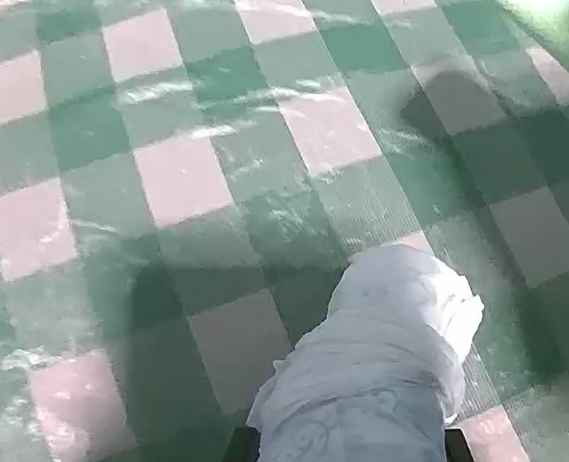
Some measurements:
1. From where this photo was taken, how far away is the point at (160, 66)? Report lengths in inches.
About 8.6 in.
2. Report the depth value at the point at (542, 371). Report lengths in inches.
About 6.7 in.
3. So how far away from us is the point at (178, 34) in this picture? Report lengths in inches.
About 8.8 in.
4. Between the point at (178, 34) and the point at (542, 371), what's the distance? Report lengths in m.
About 0.200 m.
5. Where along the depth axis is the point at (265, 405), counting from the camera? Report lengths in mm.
About 109 mm.
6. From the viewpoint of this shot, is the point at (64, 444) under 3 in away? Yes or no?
No.
